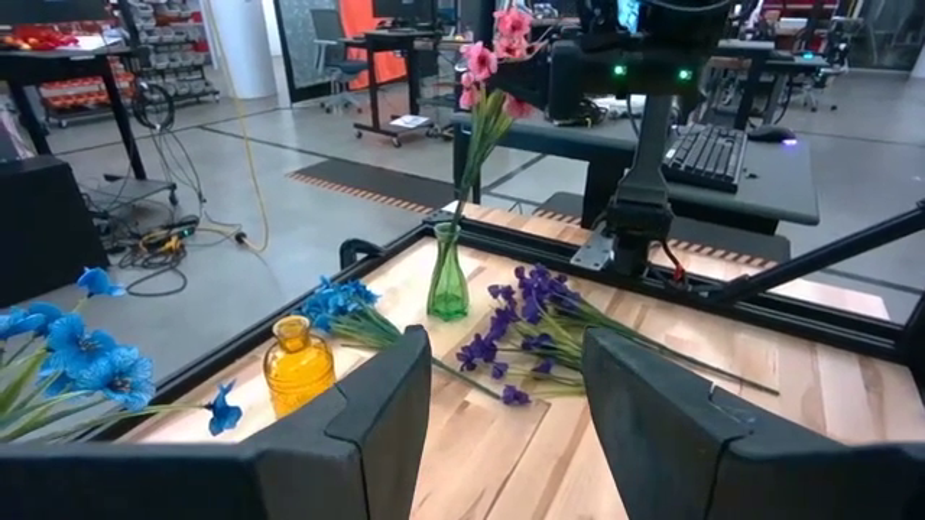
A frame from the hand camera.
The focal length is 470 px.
Query: A gripper heading camera-left to come level with the yellow vase halts here. Which error is this, stopped short or overshot?
Result: Stopped short.
Query: If this image had been mistakenly mirrored left-to-right, on which side of the yellow vase would the purple flower at (515,397) appear, right or left?
Result: Left.
